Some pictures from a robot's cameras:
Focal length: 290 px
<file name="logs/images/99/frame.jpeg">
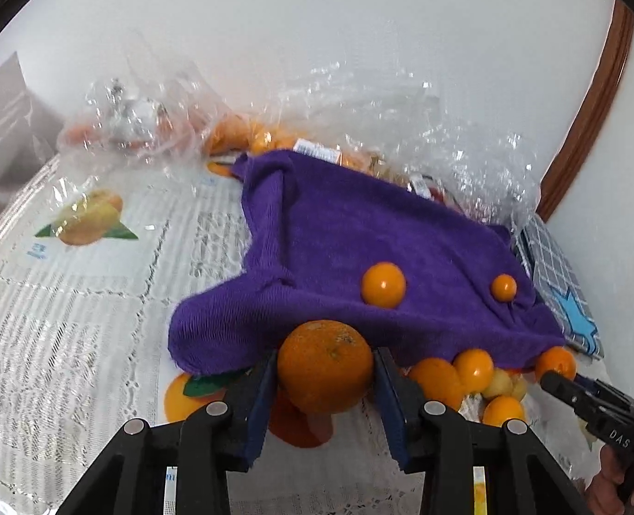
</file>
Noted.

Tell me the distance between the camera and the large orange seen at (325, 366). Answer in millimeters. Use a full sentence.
In this image, the depth of the large orange seen at (325, 366) is roughly 100 mm.
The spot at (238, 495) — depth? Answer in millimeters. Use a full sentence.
The camera's distance to the spot at (238, 495) comes out to 83 mm.
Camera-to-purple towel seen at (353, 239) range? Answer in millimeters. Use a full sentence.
The range from the camera to the purple towel seen at (353, 239) is 257 mm.
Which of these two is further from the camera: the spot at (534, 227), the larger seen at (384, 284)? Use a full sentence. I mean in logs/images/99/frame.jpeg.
As for the spot at (534, 227) and the larger seen at (384, 284), the farther away is the spot at (534, 227).
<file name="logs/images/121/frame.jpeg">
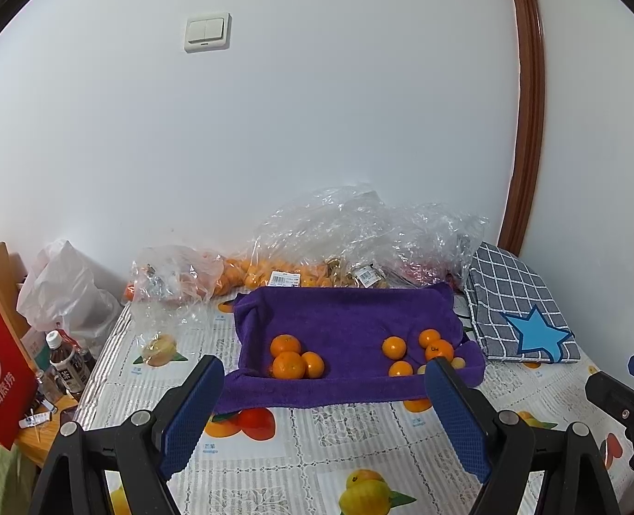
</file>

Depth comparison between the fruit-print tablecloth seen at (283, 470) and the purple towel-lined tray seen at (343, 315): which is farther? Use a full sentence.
Seen from the camera, of the fruit-print tablecloth seen at (283, 470) and the purple towel-lined tray seen at (343, 315) the further one is the purple towel-lined tray.
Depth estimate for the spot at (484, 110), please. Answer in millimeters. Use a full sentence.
The camera is separated from the spot at (484, 110) by 562 mm.
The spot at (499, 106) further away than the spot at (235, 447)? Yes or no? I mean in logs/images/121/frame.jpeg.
yes
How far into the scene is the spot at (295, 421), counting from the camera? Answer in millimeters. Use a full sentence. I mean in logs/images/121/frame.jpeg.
The camera is separated from the spot at (295, 421) by 290 mm.
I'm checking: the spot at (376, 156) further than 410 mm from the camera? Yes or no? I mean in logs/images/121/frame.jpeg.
yes
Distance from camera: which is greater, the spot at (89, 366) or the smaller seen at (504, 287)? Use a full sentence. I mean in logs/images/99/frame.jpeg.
Of the pair the spot at (89, 366) and the smaller seen at (504, 287), the one farther out is the smaller seen at (504, 287).
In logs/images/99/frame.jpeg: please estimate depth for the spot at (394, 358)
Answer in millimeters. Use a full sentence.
The distance between the lens and the spot at (394, 358) is 161 mm.
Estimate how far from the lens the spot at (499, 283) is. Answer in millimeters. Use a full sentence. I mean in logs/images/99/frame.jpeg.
Along the camera's viewing axis, the spot at (499, 283) is 275 mm out.
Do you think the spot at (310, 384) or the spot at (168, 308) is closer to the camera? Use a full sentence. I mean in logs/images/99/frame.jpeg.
When the spot at (310, 384) and the spot at (168, 308) are compared by distance to the camera, the closer is the spot at (310, 384).
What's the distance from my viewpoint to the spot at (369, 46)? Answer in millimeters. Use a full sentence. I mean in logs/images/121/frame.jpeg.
Along the camera's viewing axis, the spot at (369, 46) is 470 mm out.
